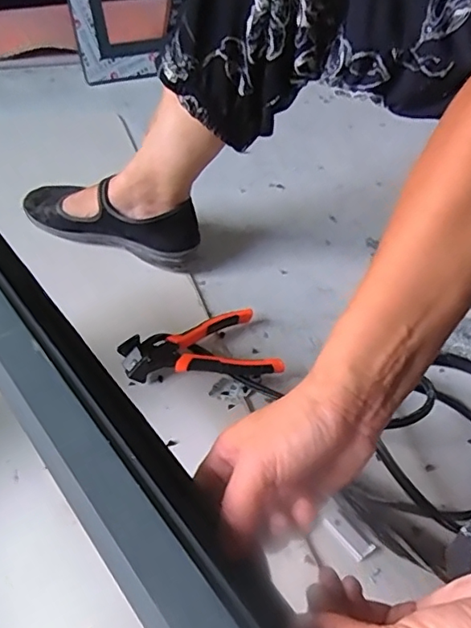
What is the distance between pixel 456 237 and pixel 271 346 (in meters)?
0.333

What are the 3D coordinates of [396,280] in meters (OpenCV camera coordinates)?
(0.094, -0.019, 0.320)

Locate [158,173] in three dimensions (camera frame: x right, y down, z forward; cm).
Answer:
(-8.8, -15.6, 60.0)

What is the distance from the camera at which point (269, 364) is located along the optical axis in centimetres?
56.6

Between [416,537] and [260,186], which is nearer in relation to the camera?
[416,537]

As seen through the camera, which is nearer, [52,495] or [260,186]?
[52,495]

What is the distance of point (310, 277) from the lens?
2.362 ft

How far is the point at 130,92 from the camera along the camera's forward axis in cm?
106.1

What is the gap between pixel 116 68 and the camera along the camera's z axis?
1.057 m

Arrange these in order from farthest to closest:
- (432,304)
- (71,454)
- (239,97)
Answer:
(239,97)
(432,304)
(71,454)

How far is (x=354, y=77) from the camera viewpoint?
46.6 centimetres

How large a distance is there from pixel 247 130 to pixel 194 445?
0.318m

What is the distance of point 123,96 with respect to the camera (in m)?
1.059

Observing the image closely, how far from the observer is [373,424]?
0.307 metres

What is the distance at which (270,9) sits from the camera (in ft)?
1.435

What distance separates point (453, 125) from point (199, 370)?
33.0cm

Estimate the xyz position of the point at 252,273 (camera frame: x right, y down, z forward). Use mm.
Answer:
(22, -52, 714)

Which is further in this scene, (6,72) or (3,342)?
(6,72)

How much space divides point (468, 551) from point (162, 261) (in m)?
0.468

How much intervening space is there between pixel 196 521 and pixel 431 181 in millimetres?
246

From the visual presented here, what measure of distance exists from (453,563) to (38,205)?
62.5 centimetres

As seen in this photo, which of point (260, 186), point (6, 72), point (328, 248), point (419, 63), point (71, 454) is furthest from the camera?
point (6, 72)

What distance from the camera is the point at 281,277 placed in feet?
2.347
